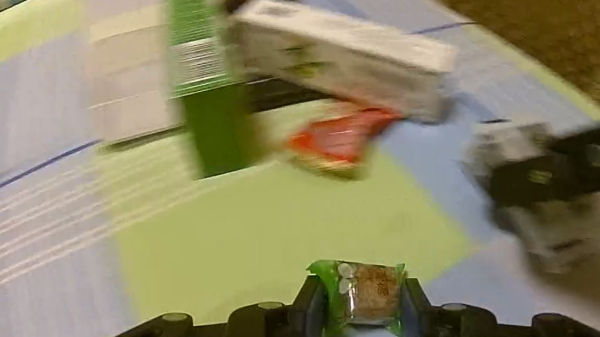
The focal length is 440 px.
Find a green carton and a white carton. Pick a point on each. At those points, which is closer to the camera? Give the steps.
Green carton: pixel (207, 87), depth ≈ 18.2 cm
White carton: pixel (341, 56), depth ≈ 23.9 cm
Compare the depths: 18.2 < 23.9
Closer to the camera: green carton
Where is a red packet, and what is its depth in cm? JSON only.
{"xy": [335, 143], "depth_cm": 22.2}
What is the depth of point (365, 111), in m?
0.247
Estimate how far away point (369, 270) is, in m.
0.153
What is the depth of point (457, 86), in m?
0.289
